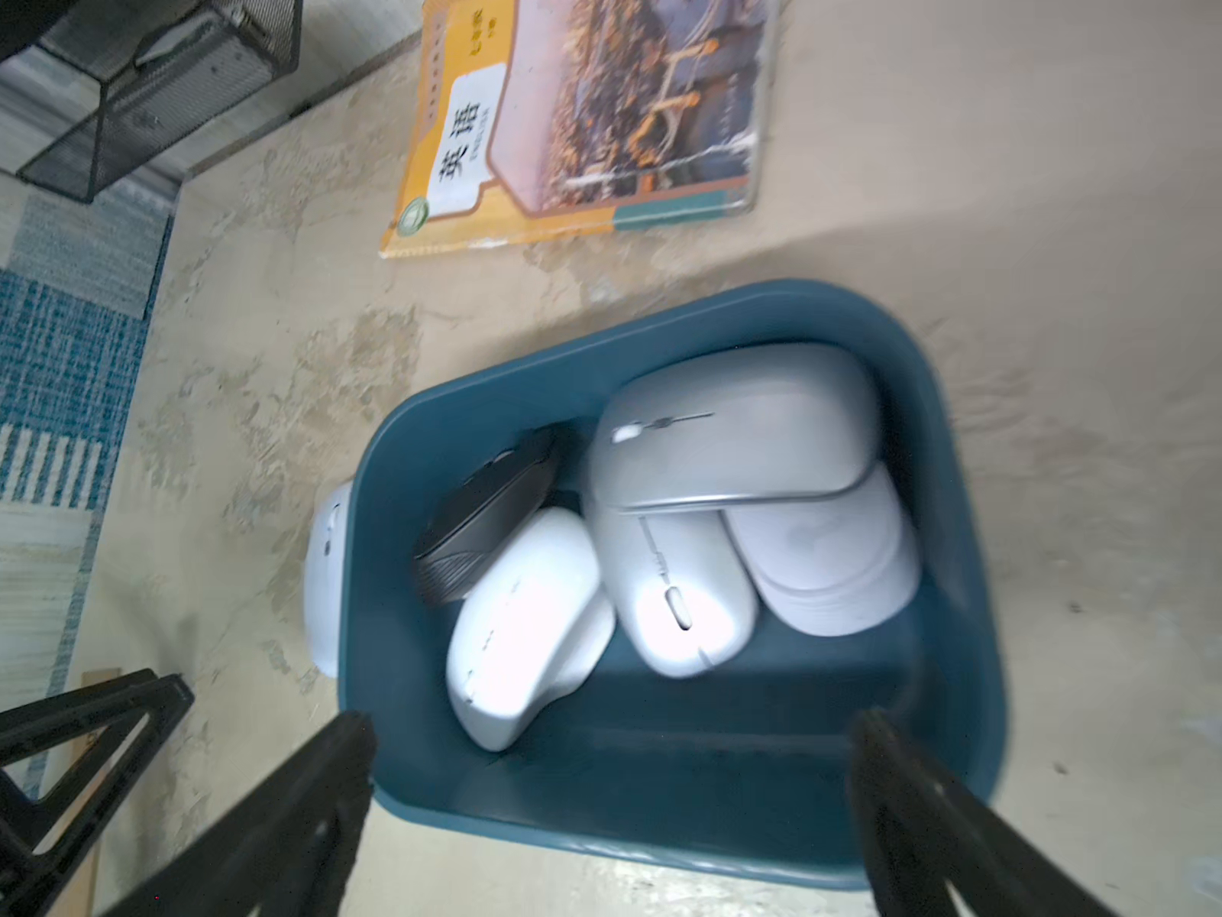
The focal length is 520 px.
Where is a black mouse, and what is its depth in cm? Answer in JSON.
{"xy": [490, 517], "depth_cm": 23.4}
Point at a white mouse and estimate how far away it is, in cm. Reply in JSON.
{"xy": [322, 578], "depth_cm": 31.1}
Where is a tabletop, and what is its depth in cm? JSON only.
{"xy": [1116, 319], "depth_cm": 18.1}
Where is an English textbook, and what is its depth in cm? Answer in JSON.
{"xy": [582, 120], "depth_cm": 30.0}
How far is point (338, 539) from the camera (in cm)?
31.1
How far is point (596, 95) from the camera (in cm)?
29.9
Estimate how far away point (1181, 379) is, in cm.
17.0
